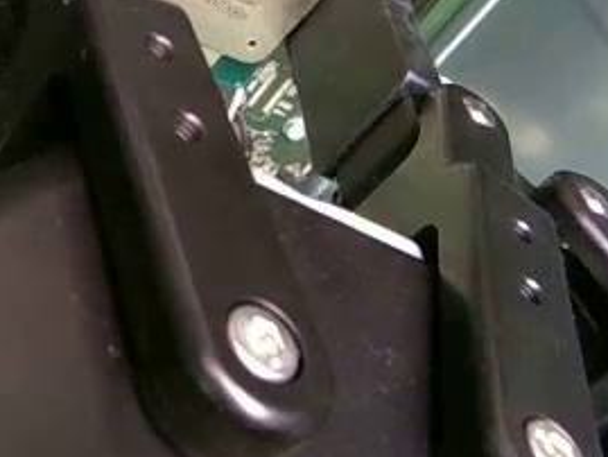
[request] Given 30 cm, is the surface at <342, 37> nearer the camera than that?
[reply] yes
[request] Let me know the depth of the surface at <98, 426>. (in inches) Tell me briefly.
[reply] The depth of the surface at <98, 426> is 2.6 in.
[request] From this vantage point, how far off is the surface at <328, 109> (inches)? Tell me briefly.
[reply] The distance between the lens and the surface at <328, 109> is 5.8 in.
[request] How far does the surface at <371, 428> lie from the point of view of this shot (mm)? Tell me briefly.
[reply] The camera sees the surface at <371, 428> at a depth of 81 mm.
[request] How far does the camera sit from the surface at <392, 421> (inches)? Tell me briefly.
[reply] The camera sees the surface at <392, 421> at a depth of 3.3 in.
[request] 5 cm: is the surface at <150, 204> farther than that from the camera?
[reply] yes
